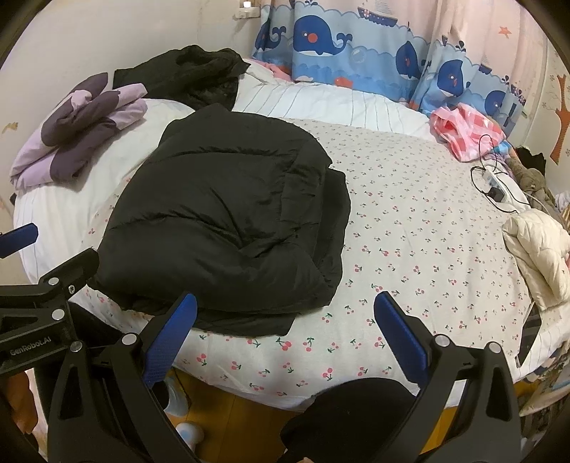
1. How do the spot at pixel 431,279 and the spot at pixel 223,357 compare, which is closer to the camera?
the spot at pixel 223,357
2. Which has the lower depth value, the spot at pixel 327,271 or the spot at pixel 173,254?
the spot at pixel 173,254
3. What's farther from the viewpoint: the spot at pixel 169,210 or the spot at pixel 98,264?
the spot at pixel 169,210
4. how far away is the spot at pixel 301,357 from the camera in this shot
roughly 8.9 inches
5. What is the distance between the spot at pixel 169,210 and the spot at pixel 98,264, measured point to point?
roughly 3.5 inches
